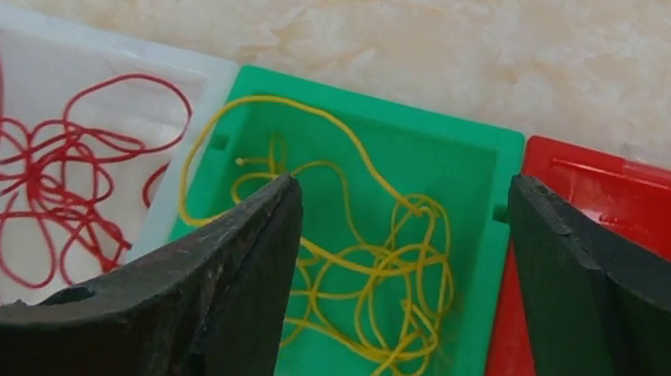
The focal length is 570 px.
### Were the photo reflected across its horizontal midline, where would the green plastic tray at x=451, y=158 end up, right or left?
right

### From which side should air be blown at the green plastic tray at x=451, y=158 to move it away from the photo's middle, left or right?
left

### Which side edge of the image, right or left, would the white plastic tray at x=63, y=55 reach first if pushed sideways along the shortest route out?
left

